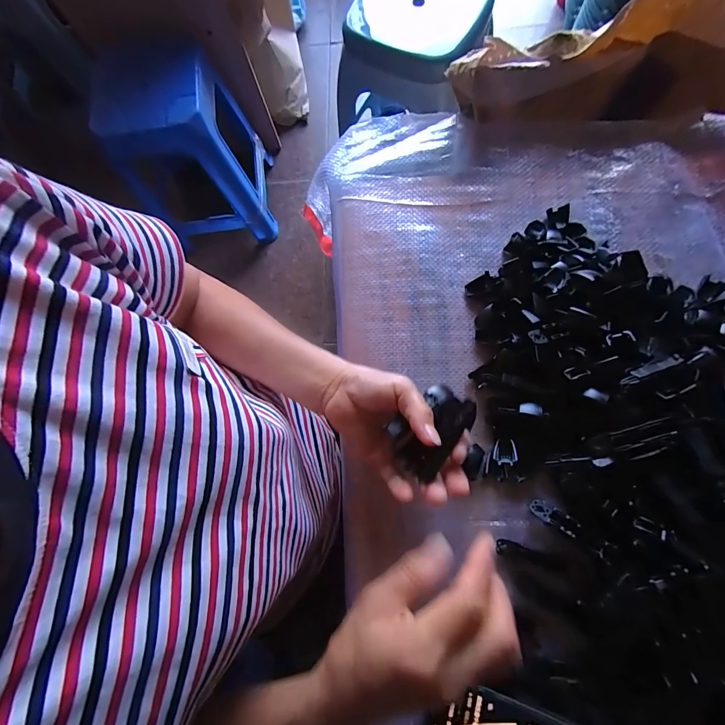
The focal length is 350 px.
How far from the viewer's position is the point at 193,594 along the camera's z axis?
0.607ft

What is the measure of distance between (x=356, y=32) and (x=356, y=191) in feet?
2.271

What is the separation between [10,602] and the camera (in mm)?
133

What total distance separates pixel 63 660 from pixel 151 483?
71 mm

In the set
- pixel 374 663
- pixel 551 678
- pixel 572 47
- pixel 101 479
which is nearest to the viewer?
pixel 101 479

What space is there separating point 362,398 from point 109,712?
0.695 feet

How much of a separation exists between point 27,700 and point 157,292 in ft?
0.684

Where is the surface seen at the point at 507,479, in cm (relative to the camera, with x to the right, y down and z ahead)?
(13.1, 10.5, 31.6)

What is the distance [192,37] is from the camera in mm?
1058

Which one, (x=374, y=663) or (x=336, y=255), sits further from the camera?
(x=336, y=255)

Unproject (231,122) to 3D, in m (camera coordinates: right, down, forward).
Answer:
(-0.400, -0.730, 1.067)

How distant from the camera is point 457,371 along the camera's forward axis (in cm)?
34.2

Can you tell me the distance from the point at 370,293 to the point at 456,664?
11.45 inches

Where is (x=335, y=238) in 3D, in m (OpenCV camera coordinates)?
(-0.030, -0.135, 0.379)

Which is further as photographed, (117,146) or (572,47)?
(117,146)

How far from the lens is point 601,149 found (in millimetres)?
373

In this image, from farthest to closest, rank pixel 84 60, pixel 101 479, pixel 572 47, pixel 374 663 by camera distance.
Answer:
pixel 84 60
pixel 572 47
pixel 374 663
pixel 101 479

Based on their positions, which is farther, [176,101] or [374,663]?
[176,101]

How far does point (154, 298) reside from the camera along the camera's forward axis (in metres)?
0.241

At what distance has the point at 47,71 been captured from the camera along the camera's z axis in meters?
1.020

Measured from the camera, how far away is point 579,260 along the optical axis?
0.327m

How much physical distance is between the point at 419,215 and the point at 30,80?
4.612ft

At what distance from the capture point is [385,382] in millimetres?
280
